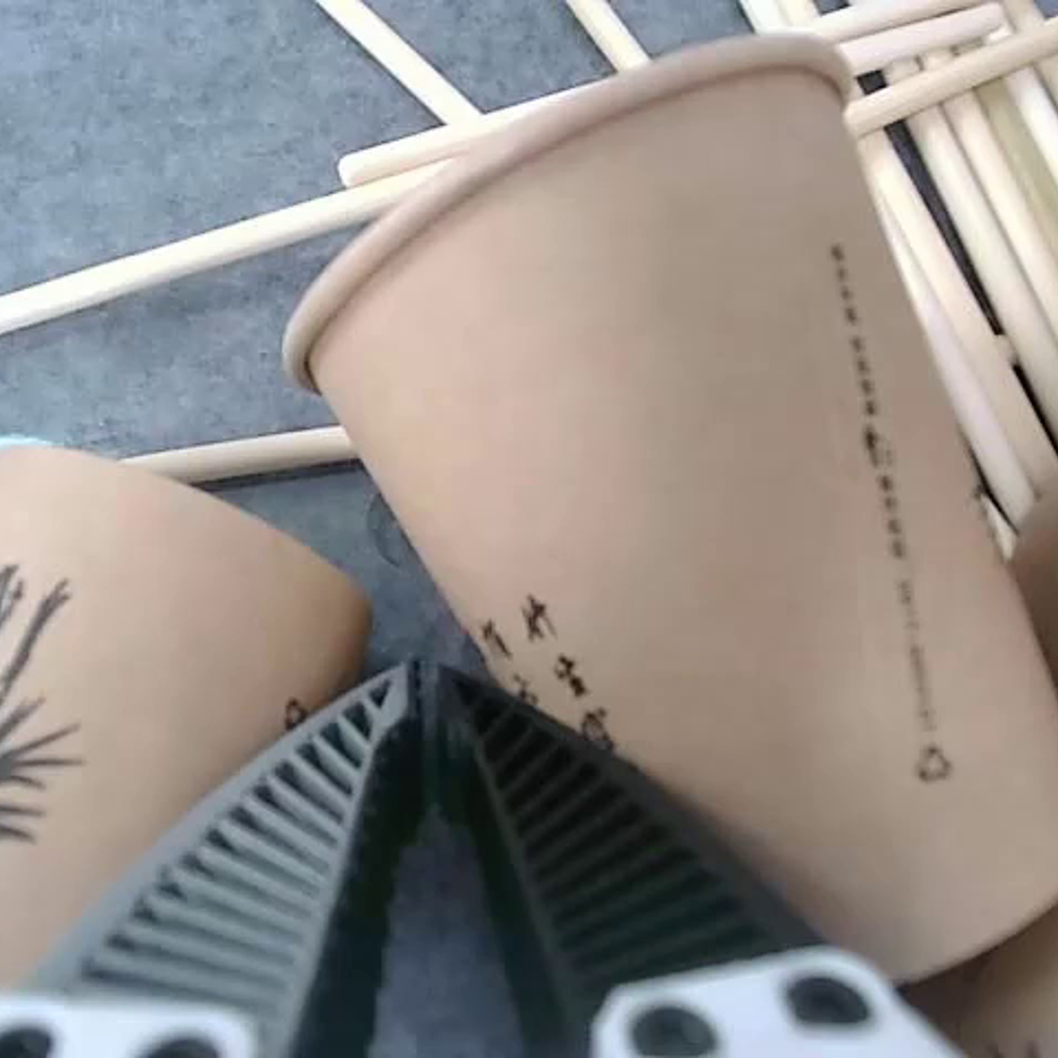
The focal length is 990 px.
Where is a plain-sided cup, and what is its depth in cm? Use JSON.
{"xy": [682, 488], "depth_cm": 9.7}
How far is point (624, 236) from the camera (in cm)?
9.5
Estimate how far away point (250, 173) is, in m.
0.176
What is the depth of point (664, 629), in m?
0.099
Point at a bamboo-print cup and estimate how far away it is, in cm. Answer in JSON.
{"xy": [1, 706], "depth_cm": 10.1}
